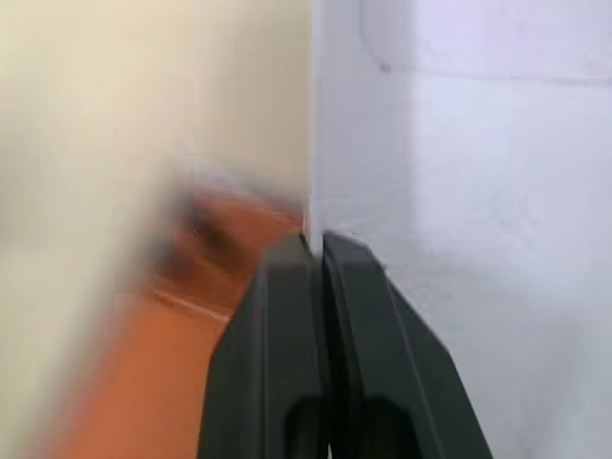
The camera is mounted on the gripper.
estimated 3D distance, the point at 317,333 to the thin white insert at 495,228 (millimeters) = 66
Euclidean distance the point at 553,389 to the point at 508,279 (millimeters) = 24
depth at the thin white insert at 495,228 (millimeters) = 116
depth to the point at 508,279 (millimeters) = 112
true distance the point at 486,54 to the point at 407,28 (millimeters) = 22
camera depth of the point at 374,70 (millimeters) = 121
spatial distance the point at 400,323 to the point at 374,70 (millimeters) = 73
nearer item, the point at 400,323 vs the point at 486,54 = point at 400,323
